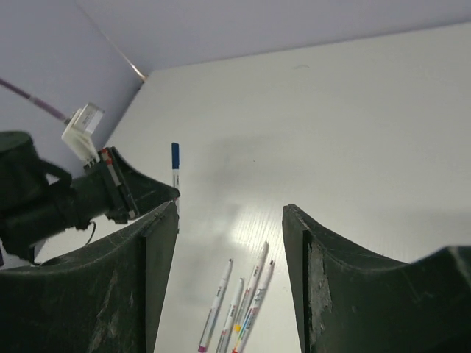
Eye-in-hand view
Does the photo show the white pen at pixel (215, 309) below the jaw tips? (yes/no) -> Yes.
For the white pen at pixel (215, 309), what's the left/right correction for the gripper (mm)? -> Seen from the wrist camera, the white pen at pixel (215, 309) is offset from the fingertips by 35 millimeters left.
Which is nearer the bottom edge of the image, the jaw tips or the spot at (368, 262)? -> The spot at (368, 262) is nearer the bottom of the image than the jaw tips.
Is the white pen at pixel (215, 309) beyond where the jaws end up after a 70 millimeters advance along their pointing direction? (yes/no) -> No
